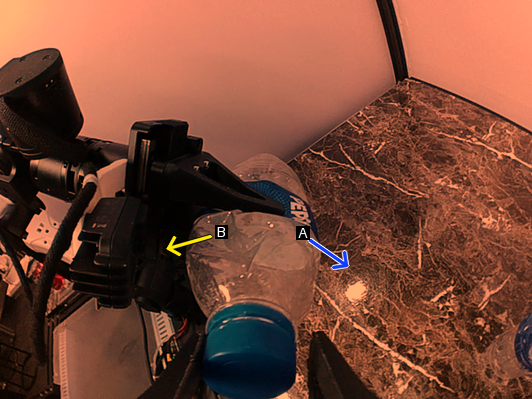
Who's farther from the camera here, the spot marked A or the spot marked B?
The spot marked A
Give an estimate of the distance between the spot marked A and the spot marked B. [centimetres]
32.1 centimetres
